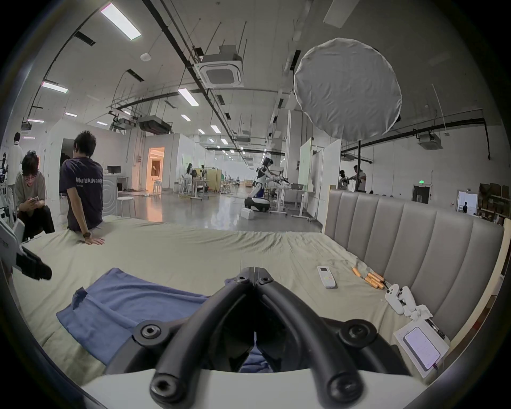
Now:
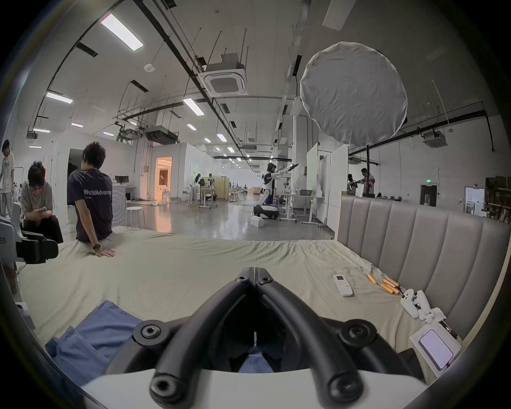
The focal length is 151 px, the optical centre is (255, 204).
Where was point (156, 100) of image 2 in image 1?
[151, 90]
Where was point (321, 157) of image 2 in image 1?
[314, 152]
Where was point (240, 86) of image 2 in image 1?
[236, 78]
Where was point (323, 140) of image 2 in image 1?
[317, 135]
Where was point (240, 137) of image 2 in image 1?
[234, 129]
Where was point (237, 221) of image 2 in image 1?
[228, 213]
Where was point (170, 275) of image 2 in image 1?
[156, 262]
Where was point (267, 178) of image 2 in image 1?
[262, 172]
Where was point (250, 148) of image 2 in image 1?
[244, 141]
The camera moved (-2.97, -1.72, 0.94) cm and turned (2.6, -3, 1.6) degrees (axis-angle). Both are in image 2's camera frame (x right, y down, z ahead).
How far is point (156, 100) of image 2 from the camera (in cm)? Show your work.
Match in image 1: (151, 90)
Lens distortion: too large to triangulate
Depth by eye ≈ 440.1 cm
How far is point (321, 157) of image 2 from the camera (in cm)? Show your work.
Match in image 1: (314, 152)
Lens distortion: too large to triangulate
Depth by eye ≈ 401.4 cm
